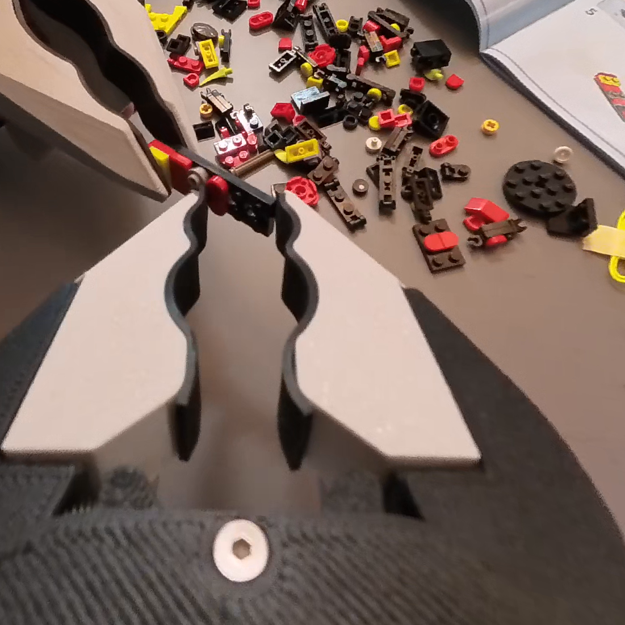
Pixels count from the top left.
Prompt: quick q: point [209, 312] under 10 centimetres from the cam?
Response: No

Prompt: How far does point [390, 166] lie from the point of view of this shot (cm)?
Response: 22.5

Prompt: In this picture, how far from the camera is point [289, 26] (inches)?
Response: 10.1

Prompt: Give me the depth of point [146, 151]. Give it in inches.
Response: 5.3

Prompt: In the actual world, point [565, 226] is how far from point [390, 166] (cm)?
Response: 8.6

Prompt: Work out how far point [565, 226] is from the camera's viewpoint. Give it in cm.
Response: 23.4

